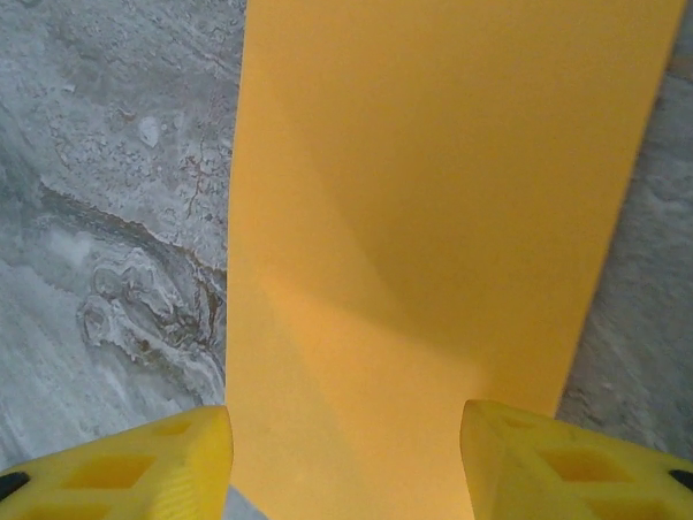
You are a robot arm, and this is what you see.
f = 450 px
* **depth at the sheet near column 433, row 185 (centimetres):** 10
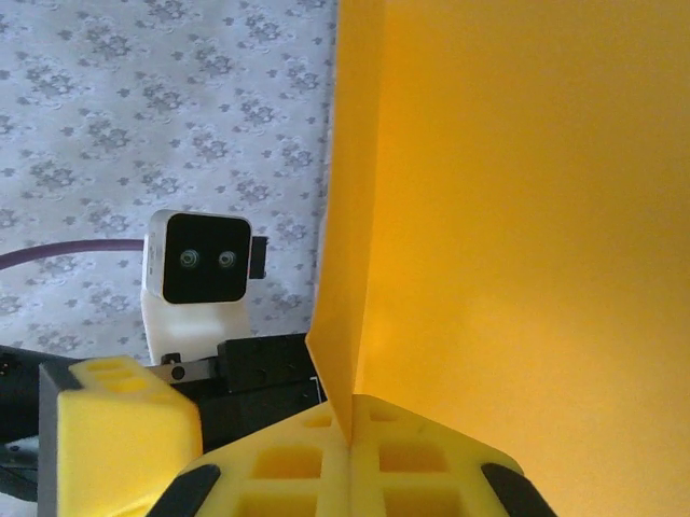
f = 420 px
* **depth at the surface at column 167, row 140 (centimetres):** 57
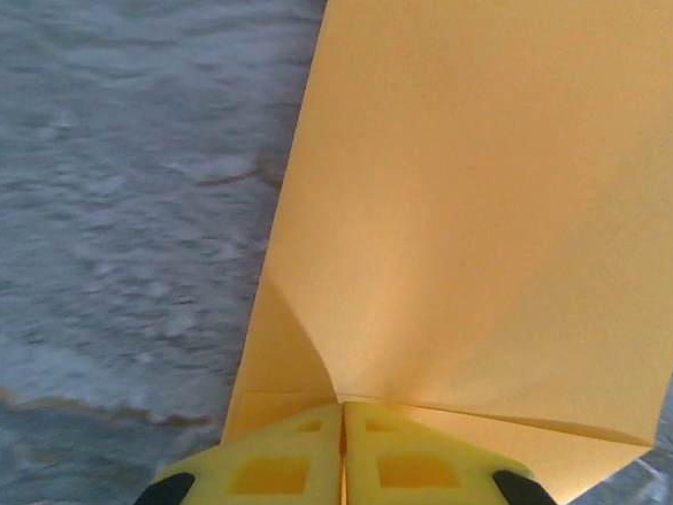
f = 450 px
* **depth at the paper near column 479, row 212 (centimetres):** 9
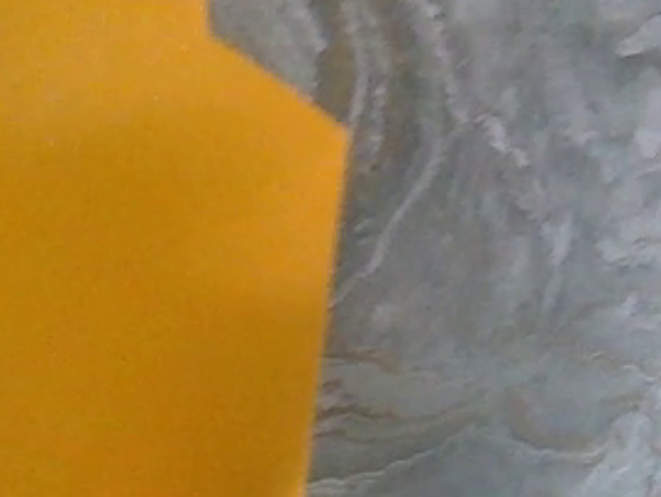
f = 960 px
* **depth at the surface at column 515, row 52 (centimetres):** 14
